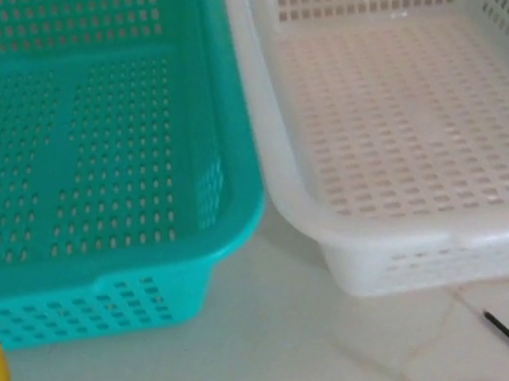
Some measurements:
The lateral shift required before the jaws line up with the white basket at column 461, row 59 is 7 inches to the right.
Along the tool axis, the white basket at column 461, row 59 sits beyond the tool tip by 14 inches.
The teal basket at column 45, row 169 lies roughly 12 inches from the fingertips.
